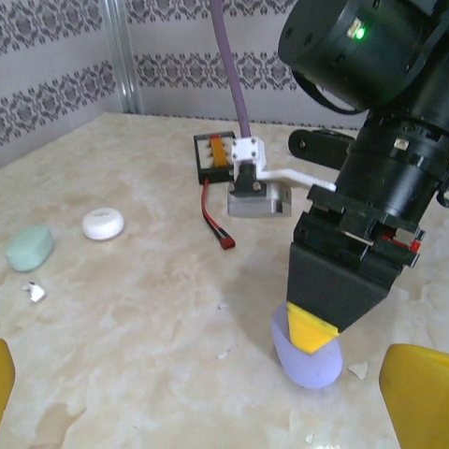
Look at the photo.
- After a horizontal flip of the picture, which one should I tell a viewer is the rightmost, the tiny whitish earbud at pixel (x=36, y=292) or the red-tipped lead?
- The tiny whitish earbud
- If you number the objects in this photo along a horizontal line so that the red-tipped lead gets a larger number than the tiny whitish earbud at pixel (x=36, y=292), do you start counting from the left or right?
- Left
- Turning the picture 90 degrees anticlockwise into portrait, which half would hold the mint case at pixel (x=29, y=247), the top or bottom?
- Bottom
